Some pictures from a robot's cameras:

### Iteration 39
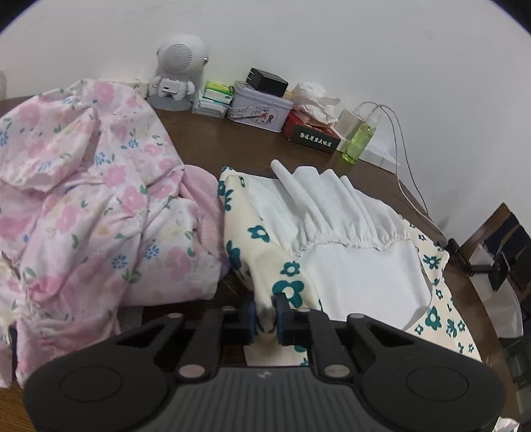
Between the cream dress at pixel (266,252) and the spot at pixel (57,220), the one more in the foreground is the spot at pixel (57,220).

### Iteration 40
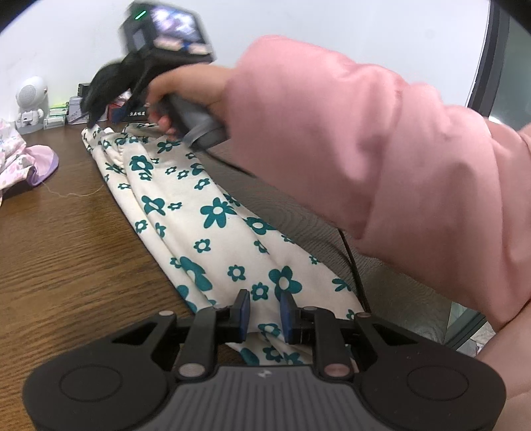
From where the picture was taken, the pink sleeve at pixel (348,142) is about 12.2 centimeters away.
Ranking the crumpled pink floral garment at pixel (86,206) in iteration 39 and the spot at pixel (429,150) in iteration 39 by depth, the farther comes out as the spot at pixel (429,150) in iteration 39.

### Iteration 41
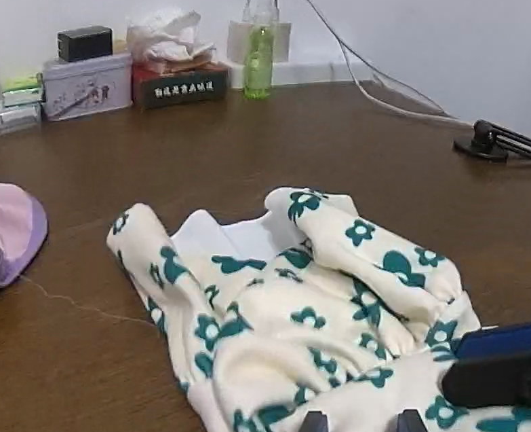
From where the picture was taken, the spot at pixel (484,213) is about 36.5 centimeters away.
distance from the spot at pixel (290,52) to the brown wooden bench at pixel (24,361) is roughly 55.9 centimeters
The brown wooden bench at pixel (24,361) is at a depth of 22.1 centimeters.
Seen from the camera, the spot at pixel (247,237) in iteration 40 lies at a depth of 18.5 centimeters.
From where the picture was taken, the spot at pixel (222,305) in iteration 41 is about 21.2 centimeters away.
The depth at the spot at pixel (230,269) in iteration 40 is 17.0 centimeters.
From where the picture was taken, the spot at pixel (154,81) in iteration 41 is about 55.5 centimeters away.
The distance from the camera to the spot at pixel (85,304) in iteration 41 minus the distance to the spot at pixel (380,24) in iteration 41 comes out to -46.9 centimeters.
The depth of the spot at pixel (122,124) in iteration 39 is 15.8 centimeters.
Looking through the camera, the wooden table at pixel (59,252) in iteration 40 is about 14.9 centimeters away.
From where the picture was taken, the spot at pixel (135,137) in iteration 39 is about 17.5 centimeters away.
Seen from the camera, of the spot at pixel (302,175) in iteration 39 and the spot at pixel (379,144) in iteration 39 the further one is the spot at pixel (379,144) in iteration 39.
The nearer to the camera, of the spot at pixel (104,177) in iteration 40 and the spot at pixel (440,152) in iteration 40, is the spot at pixel (440,152) in iteration 40.
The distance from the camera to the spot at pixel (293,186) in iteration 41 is 38.9 centimeters.
